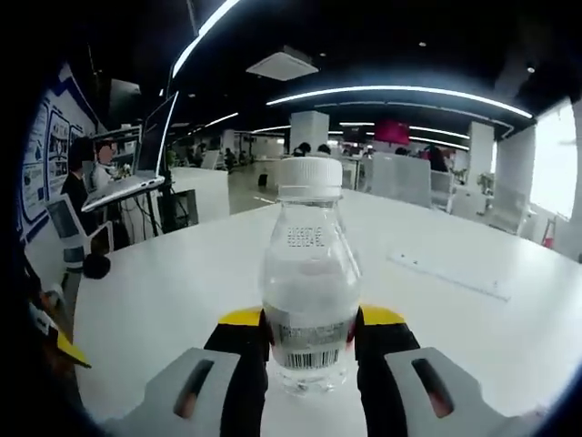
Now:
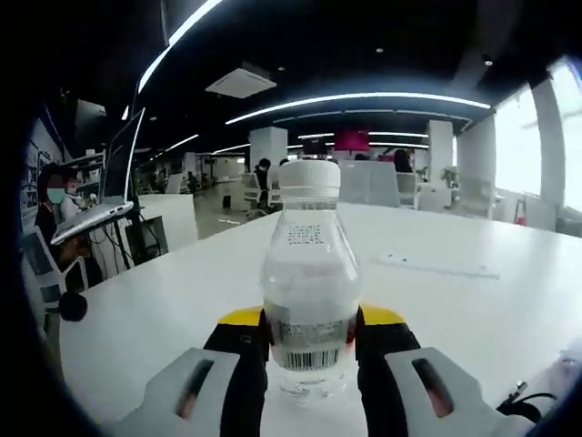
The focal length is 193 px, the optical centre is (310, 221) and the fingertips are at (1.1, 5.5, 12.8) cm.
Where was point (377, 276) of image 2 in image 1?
[387, 273]
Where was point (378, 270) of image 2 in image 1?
[389, 268]
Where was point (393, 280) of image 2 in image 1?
[398, 281]
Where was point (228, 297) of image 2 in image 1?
[245, 276]
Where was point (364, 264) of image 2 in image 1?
[375, 260]
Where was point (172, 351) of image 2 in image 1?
[184, 327]
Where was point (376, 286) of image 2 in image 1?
[386, 283]
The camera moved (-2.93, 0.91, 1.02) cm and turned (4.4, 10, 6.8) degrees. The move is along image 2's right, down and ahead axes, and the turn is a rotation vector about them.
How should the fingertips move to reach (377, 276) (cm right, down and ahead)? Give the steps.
Match in image 1: (387, 273)
Lens distortion: small
Without the rotation = (387, 273) rotated by (-4.4, -10, -6.8) degrees = (358, 279)
Shift in x = 358 − 377 = -19 px
Pixels from centre = 358 − 310 = 48 px
Depth = (focal length × move right − pixels from centre × move ahead) ÷ shift = (193 × (-2.93) − 48 × 1.02) ÷ (-19) = (-565.49 − 48.96) ÷ (-19) = -614.45 ÷ (-19) = 32.3 cm
Right of the camera ≈ 12.1 cm
Down from the camera ≈ 9.8 cm
Offset = (right, down, depth) − fingertips = (12.1, 9.8, 32.3) − (1.1, 5.5, 12.8) = (11.0, 4.3, 19.5) cm
If I closed now, would that point be between the fingertips? no
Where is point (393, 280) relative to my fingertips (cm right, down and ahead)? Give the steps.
Match in image 1: (398, 281)
Lens distortion: too large to triangulate
Depth ≈ 30.7 cm
Right of the camera ≈ 14.6 cm
Down from the camera ≈ 10.4 cm
Offset = (right, down, depth) − fingertips = (14.6, 10.4, 30.7) − (1.1, 5.5, 12.8) = (13.5, 4.9, 17.9) cm
If I closed now, would that point be between the fingertips? no
